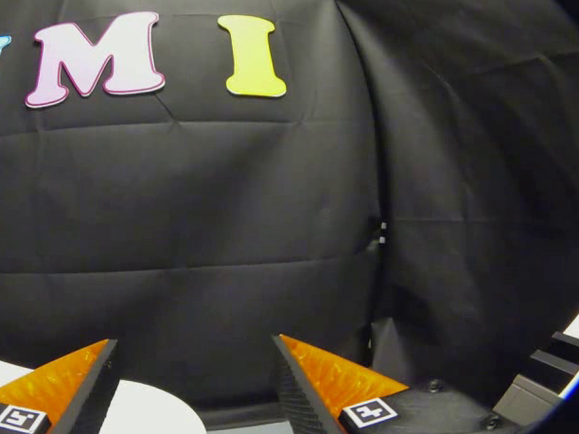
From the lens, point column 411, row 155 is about 29 inches away.
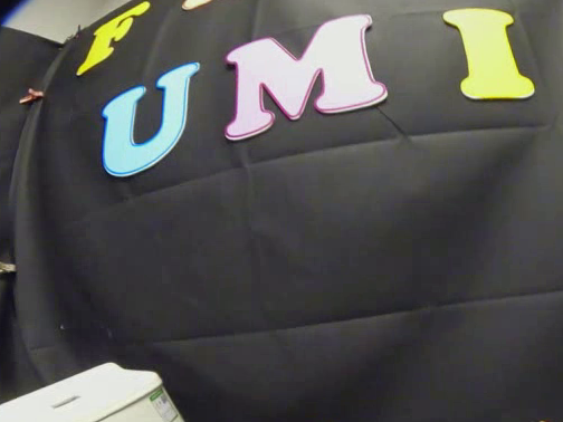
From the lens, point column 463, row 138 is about 25 inches away.
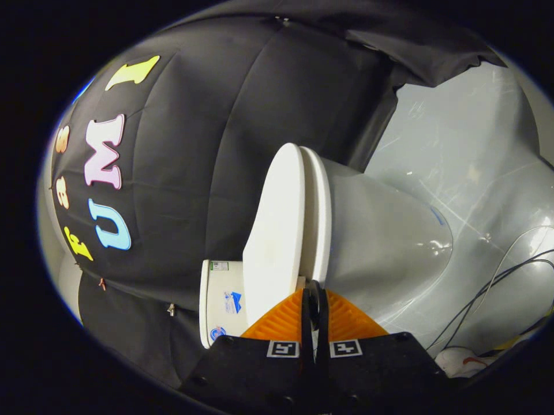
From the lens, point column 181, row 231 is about 33 inches away.
